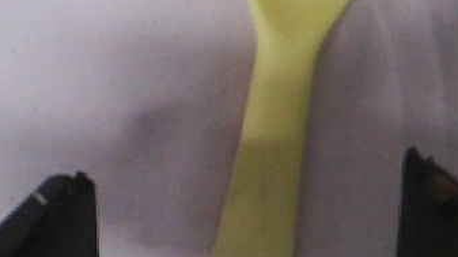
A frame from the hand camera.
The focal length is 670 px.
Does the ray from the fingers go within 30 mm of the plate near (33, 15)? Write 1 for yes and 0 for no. 0
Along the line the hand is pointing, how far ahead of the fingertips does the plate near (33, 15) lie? About 3.9 cm along the axis.
